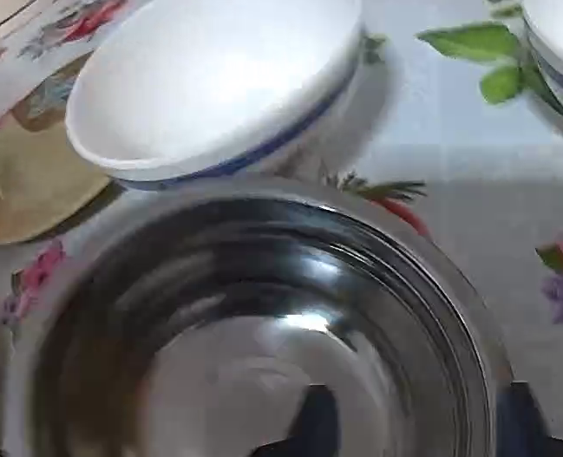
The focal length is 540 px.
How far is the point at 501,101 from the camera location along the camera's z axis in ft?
0.697

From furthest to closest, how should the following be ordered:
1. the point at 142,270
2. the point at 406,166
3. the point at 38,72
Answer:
the point at 38,72 → the point at 406,166 → the point at 142,270

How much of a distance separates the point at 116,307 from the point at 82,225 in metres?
0.097

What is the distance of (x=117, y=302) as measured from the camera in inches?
6.78

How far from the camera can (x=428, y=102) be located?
8.88 inches

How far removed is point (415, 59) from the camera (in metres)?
0.246

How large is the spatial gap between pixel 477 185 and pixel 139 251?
124 mm

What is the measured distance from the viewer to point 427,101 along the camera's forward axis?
0.227m

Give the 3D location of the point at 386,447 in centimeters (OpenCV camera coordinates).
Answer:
(2.7, 6.1, 13.8)

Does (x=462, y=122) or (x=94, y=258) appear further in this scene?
(x=462, y=122)

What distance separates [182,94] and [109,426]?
0.133 metres

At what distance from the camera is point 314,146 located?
0.166 meters

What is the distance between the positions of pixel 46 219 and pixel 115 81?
87 millimetres

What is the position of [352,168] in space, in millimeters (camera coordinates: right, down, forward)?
(29, -24, 216)

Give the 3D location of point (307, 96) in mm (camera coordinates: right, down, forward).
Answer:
(6, -36, 145)

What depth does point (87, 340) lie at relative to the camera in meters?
0.167

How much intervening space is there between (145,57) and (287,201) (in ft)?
0.339

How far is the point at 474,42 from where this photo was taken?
241 mm

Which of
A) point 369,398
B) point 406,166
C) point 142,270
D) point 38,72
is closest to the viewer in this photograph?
point 369,398

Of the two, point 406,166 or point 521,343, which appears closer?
point 521,343

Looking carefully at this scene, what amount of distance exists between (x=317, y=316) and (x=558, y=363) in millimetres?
77

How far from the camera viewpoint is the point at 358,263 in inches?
5.89

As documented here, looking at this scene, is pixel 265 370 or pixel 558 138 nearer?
pixel 265 370
